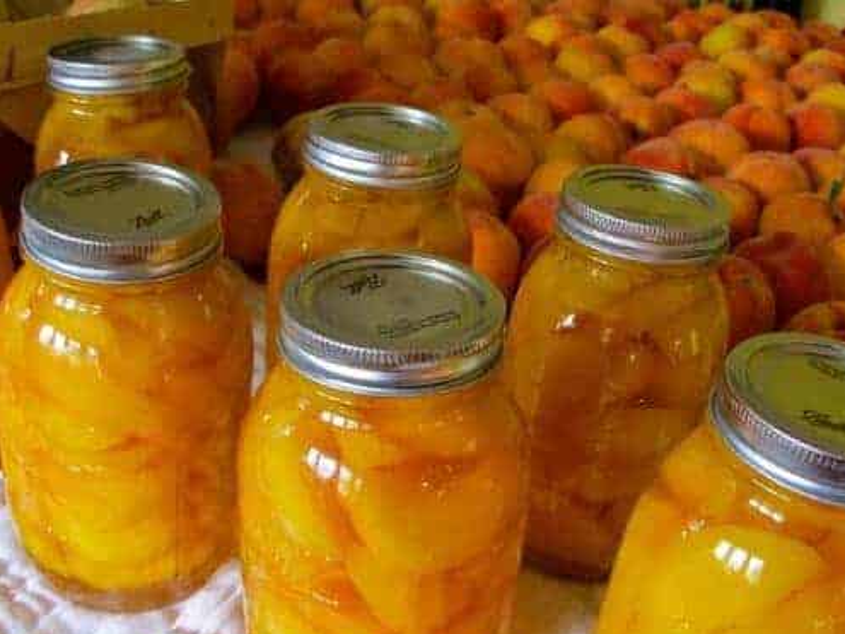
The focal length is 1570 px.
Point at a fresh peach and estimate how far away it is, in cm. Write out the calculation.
Position in the image: (246, 209)
Edge pixels: (239, 161), (255, 270)
Size in pixels = sqrt((255 - 239)^2 + (270 - 161)^2) = 110 px
True size ≈ 5.5 cm
Distance = focal length * true size / size in pixels = 1570 * 5.5 / 110 = 78.5 cm
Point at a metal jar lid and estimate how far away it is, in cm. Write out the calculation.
Position in the image: (391, 323)
Edge pixels: (282, 320), (502, 327)
Size in pixels = sqrt((502 - 282)^2 + (327 - 320)^2) = 220 px
True size ≈ 7.1 cm
Distance = focal length * true size / size in pixels = 1570 * 7.1 / 220 = 50.7 cm
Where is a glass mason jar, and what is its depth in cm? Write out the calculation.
Position in the image: (122, 383)
Edge pixels: (118, 161), (125, 609)
Size in pixels = sqrt((125 - 118)^2 + (609 - 161)^2) = 448 px
True size ≈ 16.1 cm
Distance = focal length * true size / size in pixels = 1570 * 16.1 / 448 = 56.4 cm
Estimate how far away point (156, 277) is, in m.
0.536
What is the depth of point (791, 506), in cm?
47.7
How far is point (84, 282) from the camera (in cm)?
53.6
